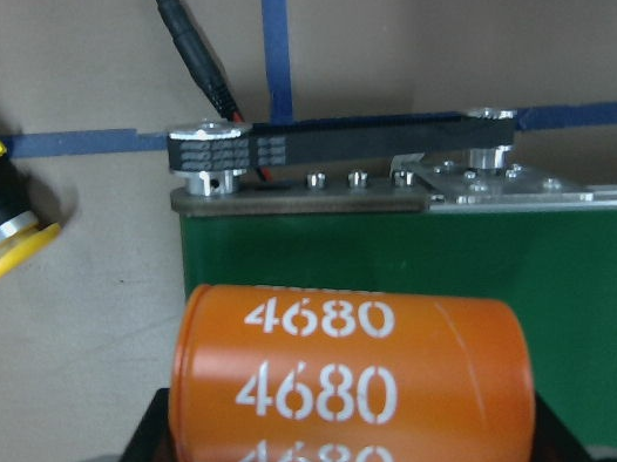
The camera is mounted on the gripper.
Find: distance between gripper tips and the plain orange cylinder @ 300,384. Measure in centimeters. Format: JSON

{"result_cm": 4.3}

